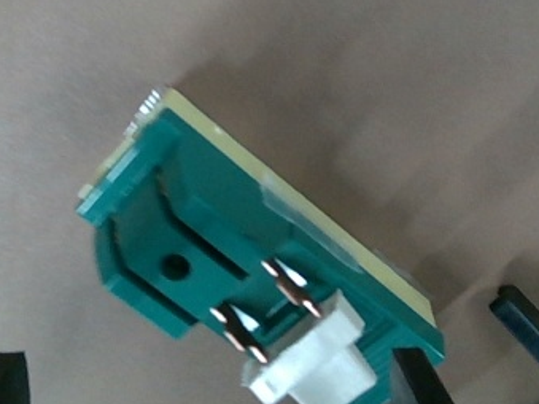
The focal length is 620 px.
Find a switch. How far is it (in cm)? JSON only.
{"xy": [218, 229], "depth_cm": 16.0}
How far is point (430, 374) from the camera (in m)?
0.133
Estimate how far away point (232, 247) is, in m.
0.162
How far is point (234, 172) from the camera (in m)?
0.180
